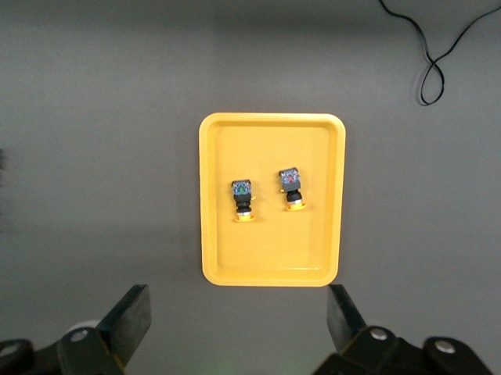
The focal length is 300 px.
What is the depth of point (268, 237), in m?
0.612
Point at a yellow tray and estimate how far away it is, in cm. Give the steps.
Pixel: (286, 248)
Opposite edges: (270, 285), (272, 114)
Apparent size = √((272 - 270)² + (285 - 114)²) = 171 px
True size ≈ 33.3 cm
Depth = focal length · true size / apparent size = 300 · 33.3 / 171 = 58.4 cm
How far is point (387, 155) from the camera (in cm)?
57.9
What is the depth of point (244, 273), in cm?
61.6
